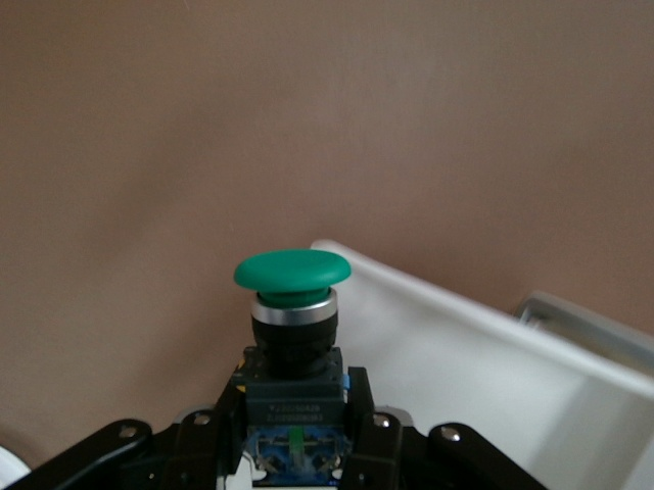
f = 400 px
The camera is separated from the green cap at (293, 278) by 5in.
